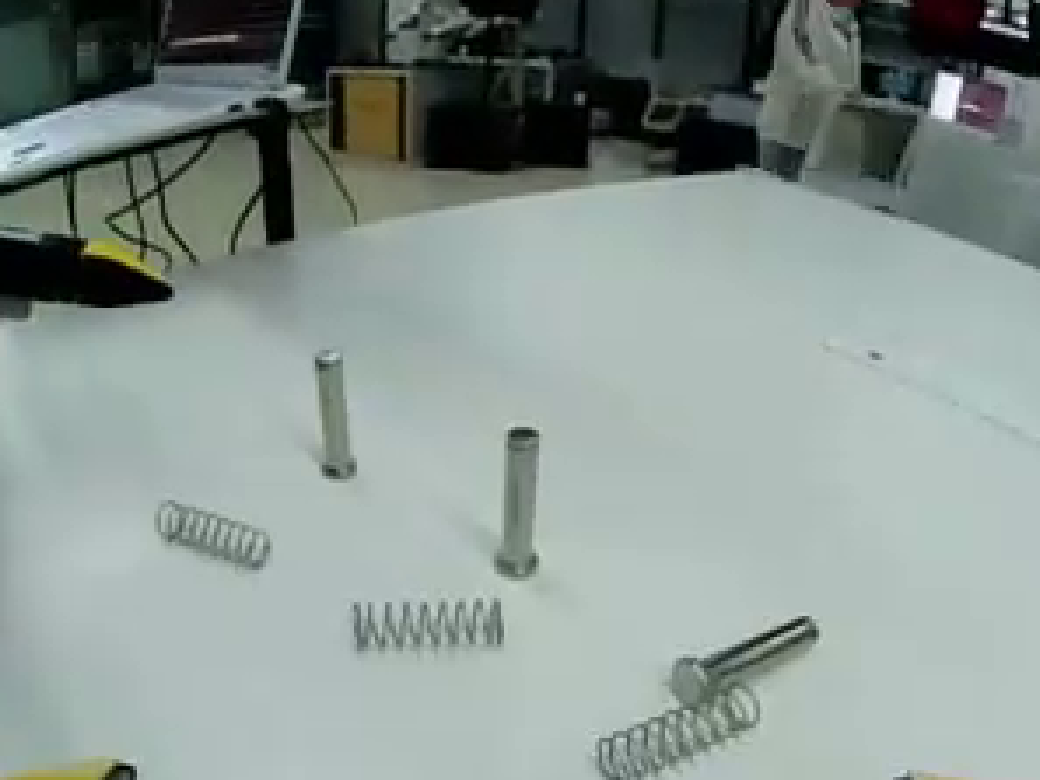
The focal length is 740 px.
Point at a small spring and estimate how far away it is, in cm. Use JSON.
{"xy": [386, 624], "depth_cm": 25.7}
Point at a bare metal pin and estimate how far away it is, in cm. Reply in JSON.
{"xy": [341, 466], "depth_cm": 33.6}
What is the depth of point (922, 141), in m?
1.053
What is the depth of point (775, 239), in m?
0.754
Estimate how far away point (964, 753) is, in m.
0.203
